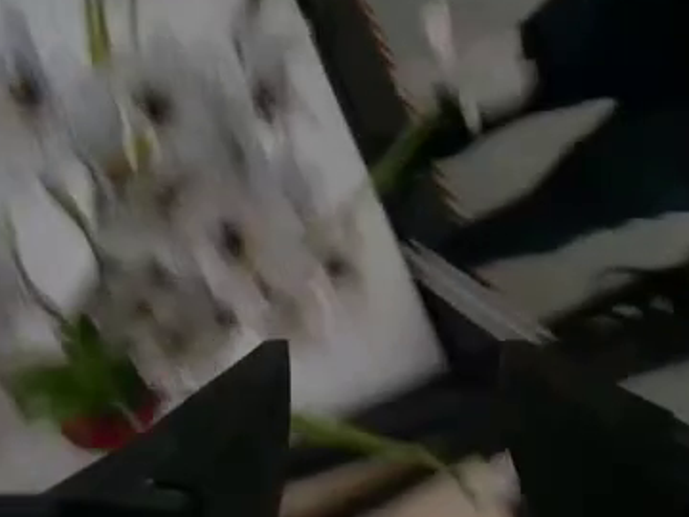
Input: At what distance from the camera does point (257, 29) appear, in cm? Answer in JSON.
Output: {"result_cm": 53.2}
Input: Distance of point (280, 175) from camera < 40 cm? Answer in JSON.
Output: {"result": false}
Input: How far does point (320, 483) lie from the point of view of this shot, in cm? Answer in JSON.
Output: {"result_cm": 44.0}
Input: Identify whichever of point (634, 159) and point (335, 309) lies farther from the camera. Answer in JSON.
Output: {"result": "point (634, 159)"}
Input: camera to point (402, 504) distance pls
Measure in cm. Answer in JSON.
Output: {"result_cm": 45.9}
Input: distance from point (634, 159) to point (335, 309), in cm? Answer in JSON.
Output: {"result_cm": 47.8}
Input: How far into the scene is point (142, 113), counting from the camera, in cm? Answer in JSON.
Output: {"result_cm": 46.8}
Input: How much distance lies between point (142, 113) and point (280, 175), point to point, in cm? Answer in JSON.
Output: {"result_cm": 11.5}
